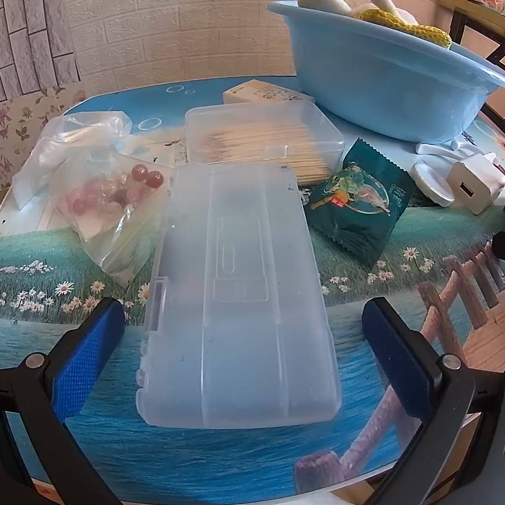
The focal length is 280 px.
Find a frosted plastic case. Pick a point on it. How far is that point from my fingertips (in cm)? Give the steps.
Where the fingertips would meet: at (241, 293), depth ≈ 13.1 cm
Frosted plastic case: at (239, 348), depth ≈ 7.6 cm
Forward = object depth - fingertip depth = 7.6 - 13.1 = -5.5 cm
Right of the fingertips ≈ -0.1 cm
Down from the fingertips ≈ 0.3 cm
Total distance = √(forward² + right² + down²) = √((-5.5)² + (-0.1)² + 0.3²) = 5.5 cm
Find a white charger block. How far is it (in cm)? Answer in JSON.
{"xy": [475, 180], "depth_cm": 14.6}
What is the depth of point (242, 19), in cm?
57.2
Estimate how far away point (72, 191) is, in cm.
14.8
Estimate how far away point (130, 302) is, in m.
0.117
